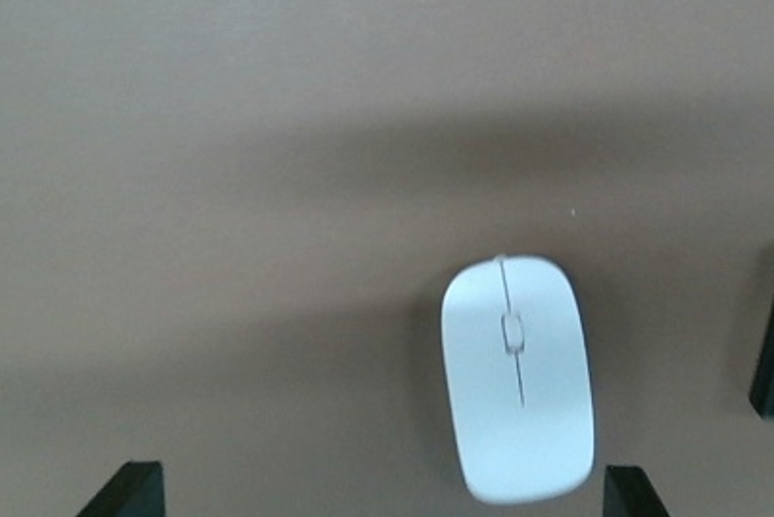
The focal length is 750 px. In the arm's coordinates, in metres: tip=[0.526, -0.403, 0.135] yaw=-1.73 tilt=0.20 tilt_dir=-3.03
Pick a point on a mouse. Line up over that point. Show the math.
Mouse: at (509, 318)
Going straight down, the gripper lands at: (387, 249)
Gap right in the image: about 0.049 m
Gap up in the image: about -0.027 m
Image right, in the arm's axes = (cos(yaw), sin(yaw)) = (cos(-1.73), sin(-1.73)) = (-0.159, -0.987)
Image up, in the arm's axes = (-sin(yaw), cos(yaw)) = (0.987, -0.159)
Move = gap right * image right + gap up * image up = 0.049 * (-0.159, -0.987) + (-0.027) * (0.987, -0.159) = (-0.034, -0.044) m
Target = tip + move = (0.526, -0.403) + (-0.034, -0.044) = (0.492, -0.447) m
Length of the move = sqrt((-0.034)^2 + (-0.044)^2) = 0.056 m
Lined up before moving (within 0.02 m)? 0.056 >= 0.02, so no
